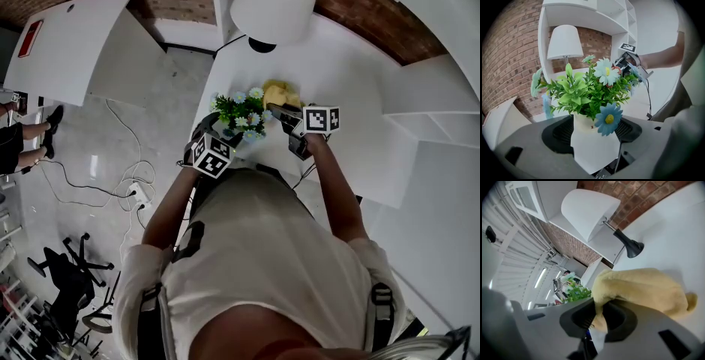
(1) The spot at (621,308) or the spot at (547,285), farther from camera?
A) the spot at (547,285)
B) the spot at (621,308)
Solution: A) the spot at (547,285)
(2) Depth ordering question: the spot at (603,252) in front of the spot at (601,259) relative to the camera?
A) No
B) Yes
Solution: B) Yes
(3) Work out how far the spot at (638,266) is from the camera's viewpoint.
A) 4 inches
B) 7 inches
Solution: B) 7 inches
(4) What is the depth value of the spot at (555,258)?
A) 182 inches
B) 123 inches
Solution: B) 123 inches
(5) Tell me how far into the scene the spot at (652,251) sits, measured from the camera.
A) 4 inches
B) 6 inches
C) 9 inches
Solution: B) 6 inches
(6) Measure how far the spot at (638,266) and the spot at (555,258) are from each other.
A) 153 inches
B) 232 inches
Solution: A) 153 inches
